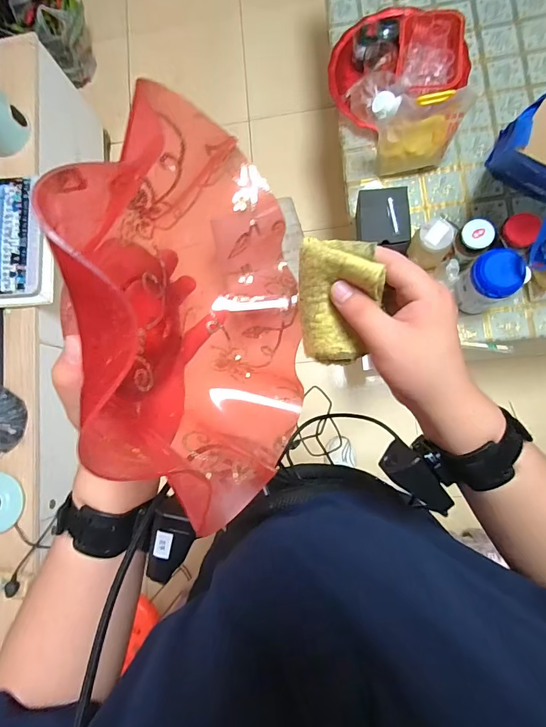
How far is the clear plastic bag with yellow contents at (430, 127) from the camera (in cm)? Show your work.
Edges: (375, 101), (472, 101)
True span ≈ 24.2 cm
Span in the image = 472 - 375 = 97 px
Focal length ≈ 390 px
Distance from the camera = focal length × true span / span in the image = 390 × 24.2 / 97 = 97.3 cm
